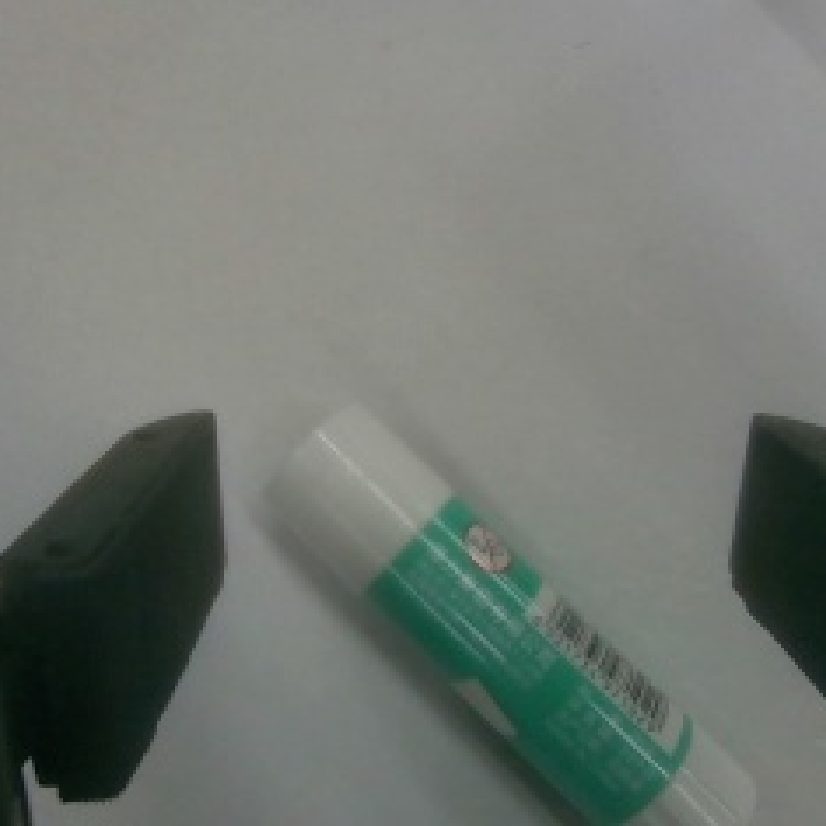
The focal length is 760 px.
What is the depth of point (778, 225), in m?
0.182
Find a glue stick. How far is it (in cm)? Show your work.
Position in the image: (369, 509)
Endpoints: (462, 696), (559, 595)
Span in the image = sqrt((559 - 462)^2 + (696 - 595)^2) = 140 px
Physical span: about 2.4 cm
Depth = focal length * physical span / span in the image = 760 * 2.4 / 140 = 13.0 cm
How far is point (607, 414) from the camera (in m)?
0.165
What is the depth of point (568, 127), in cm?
18.4
